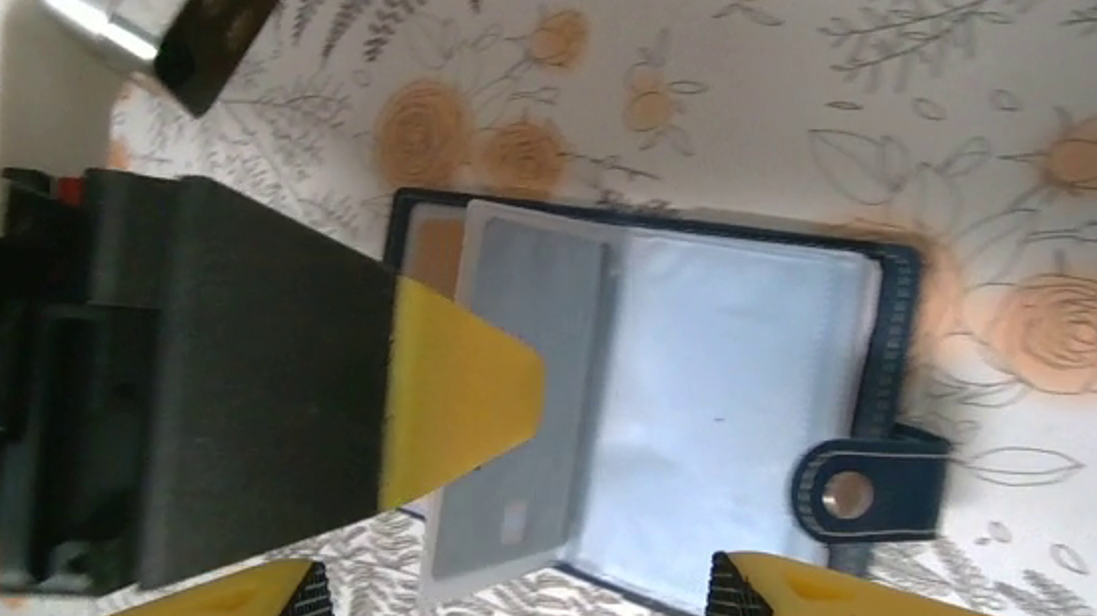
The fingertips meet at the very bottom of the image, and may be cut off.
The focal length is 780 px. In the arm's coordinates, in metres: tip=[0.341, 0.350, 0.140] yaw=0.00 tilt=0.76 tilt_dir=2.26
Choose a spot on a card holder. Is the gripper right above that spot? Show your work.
Card holder: pixel (744, 357)
Going straight down, the gripper lands at: (756, 487)
Gap right in the image ≈ -0.001 m
Gap up in the image ≈ 0.031 m
Image right, in the arm's axes = (cos(yaw), sin(yaw)) = (cos(0.00), sin(0.00)) = (1.000, 0.000)
Image up, in the arm's axes = (-sin(yaw), cos(yaw)) = (0.000, 1.000)
Move = gap right * image right + gap up * image up = -0.001 * (1.000, 0.000) + 0.031 * (0.000, 1.000) = (-0.001, 0.031) m
Goal = tip + move = (0.341, 0.350) + (-0.001, 0.031) = (0.340, 0.381) m
Distance to move = sqrt((-0.001)^2 + 0.031^2) = 0.031 m
Lined up (within 0.02 m)? 0.031 >= 0.02, so no
